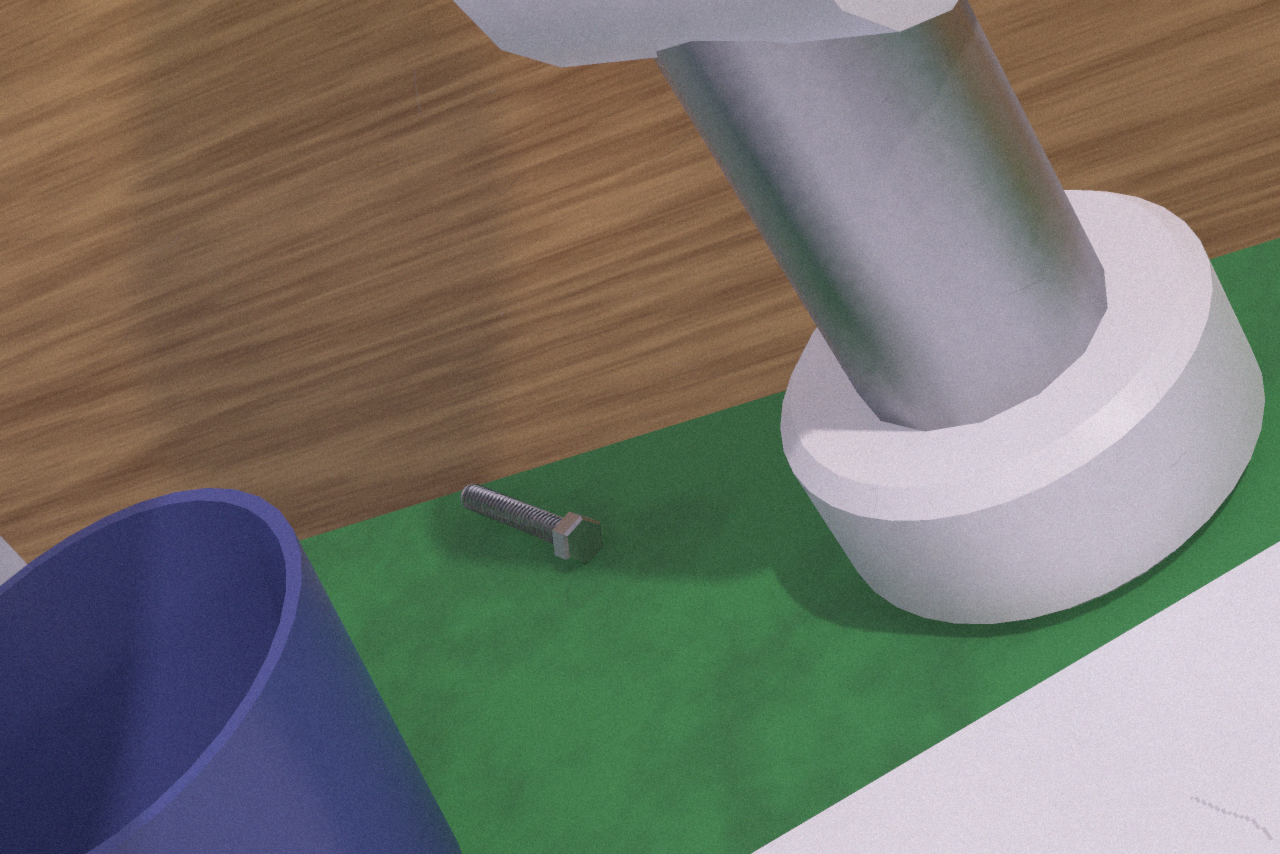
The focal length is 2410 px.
proximity winner point (384,222) vs the bolt at (538,522): the bolt at (538,522)
point (842,301) camera depth: 0.40 meters
distance from camera to point (615,830): 0.43 meters
distance between point (1213,518) and the bolt at (538,522): 0.15 meters
